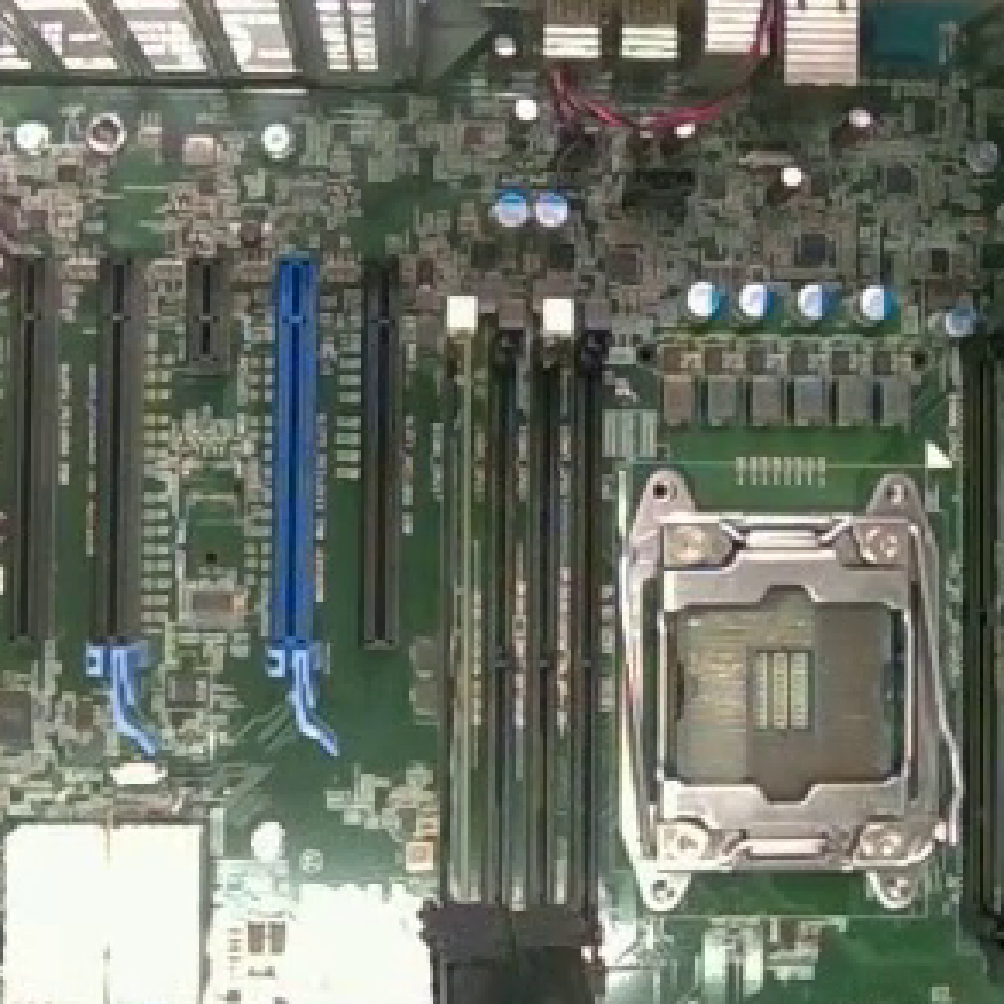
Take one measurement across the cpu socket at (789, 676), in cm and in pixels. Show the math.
Actual size ≈ 8.3 cm
Opposite edges: (789, 517), (789, 868)
Apparent size = 868 - 517 = 351 px
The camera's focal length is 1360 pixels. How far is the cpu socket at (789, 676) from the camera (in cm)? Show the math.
Depth = focal length · actual size / apparent size = 1360 · 8.3 / 351 = 32.2 cm
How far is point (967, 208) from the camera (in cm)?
33.1
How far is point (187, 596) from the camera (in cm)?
32.2
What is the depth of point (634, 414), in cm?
32.7
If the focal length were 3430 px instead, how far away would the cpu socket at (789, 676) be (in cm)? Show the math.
Depth = focal length · actual size / apparent size = 3430 · 8.3 / 351 = 81.1 cm
